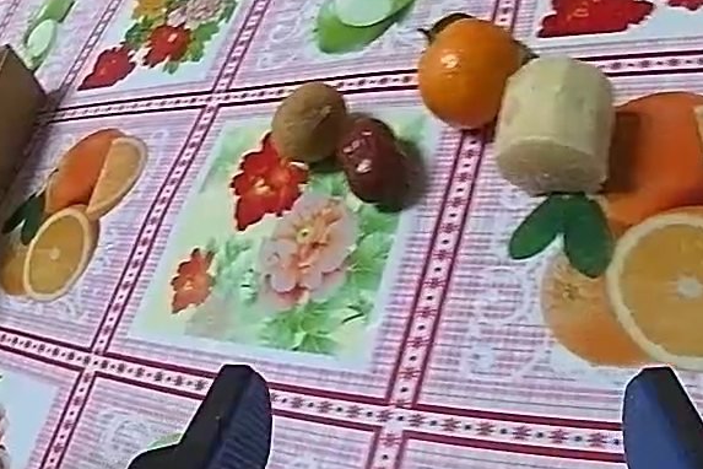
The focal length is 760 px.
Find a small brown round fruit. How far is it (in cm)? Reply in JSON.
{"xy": [309, 124], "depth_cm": 24.5}
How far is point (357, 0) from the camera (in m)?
0.309
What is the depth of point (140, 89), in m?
0.334
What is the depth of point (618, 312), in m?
0.187
